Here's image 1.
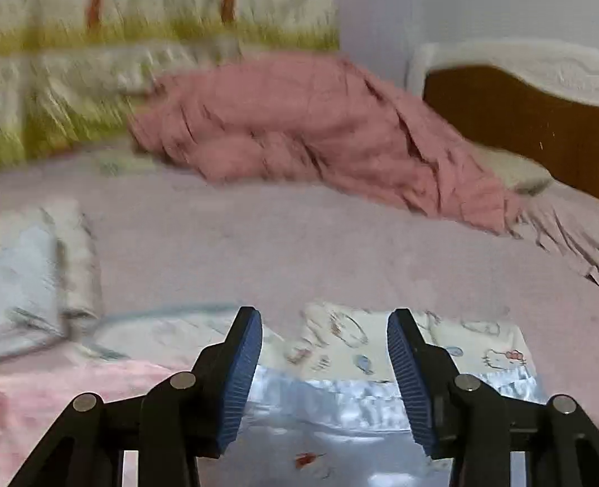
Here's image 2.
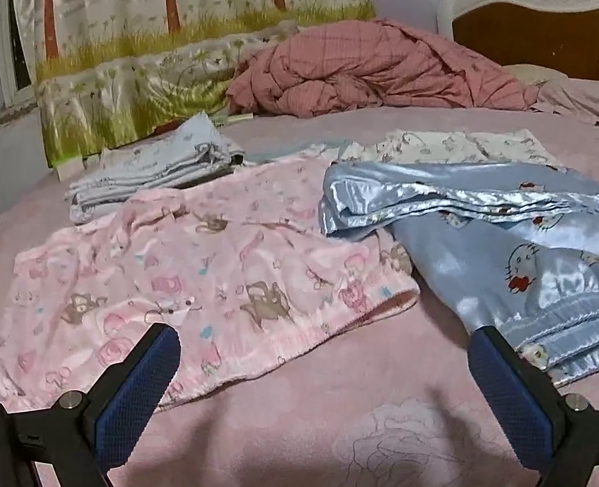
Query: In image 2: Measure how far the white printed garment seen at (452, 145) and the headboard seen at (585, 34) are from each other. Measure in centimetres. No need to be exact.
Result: 96 centimetres
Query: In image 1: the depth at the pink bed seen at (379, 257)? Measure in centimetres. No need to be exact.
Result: 53 centimetres
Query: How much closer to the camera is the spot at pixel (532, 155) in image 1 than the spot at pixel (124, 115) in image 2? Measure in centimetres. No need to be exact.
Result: 14 centimetres
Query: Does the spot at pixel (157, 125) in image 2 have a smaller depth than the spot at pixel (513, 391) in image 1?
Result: no
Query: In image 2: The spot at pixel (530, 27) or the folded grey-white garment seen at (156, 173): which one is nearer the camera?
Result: the folded grey-white garment seen at (156, 173)
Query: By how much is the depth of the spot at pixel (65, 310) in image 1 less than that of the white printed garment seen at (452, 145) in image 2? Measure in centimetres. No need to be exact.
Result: 21 centimetres
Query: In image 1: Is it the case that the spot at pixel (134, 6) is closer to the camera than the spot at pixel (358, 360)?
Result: no
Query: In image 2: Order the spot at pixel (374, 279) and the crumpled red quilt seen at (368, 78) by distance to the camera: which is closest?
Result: the spot at pixel (374, 279)
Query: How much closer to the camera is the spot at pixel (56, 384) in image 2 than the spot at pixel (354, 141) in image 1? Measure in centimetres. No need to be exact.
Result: 61 centimetres
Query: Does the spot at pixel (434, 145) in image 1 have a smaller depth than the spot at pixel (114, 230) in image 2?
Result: no
